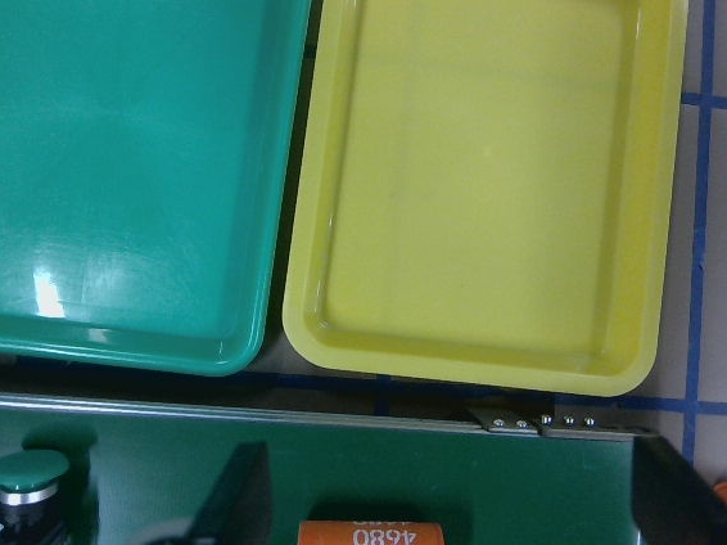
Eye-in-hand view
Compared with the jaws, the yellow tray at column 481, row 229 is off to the right.
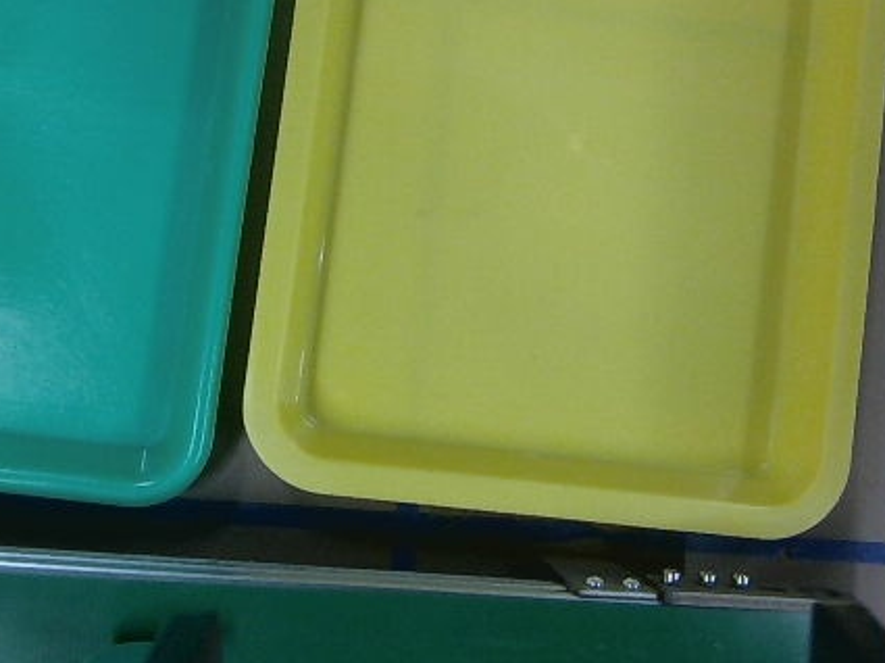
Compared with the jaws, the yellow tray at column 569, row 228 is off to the right.
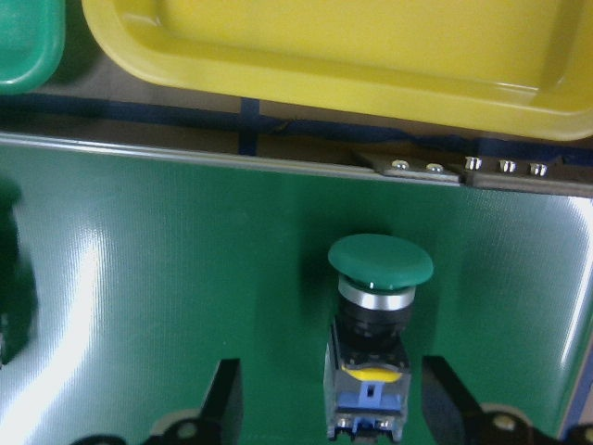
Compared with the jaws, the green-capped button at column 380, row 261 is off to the right.
